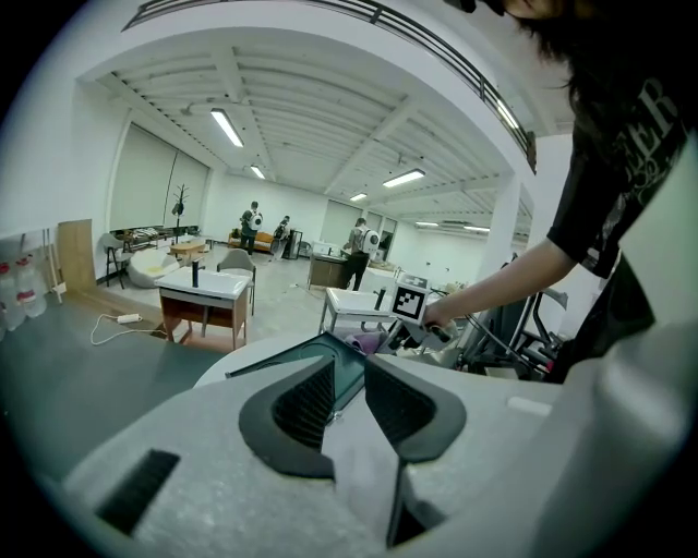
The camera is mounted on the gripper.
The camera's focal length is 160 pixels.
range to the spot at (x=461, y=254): 408 cm
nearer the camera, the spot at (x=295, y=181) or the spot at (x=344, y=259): the spot at (x=344, y=259)
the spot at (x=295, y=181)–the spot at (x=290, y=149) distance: 161 cm
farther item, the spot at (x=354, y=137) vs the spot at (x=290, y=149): the spot at (x=290, y=149)
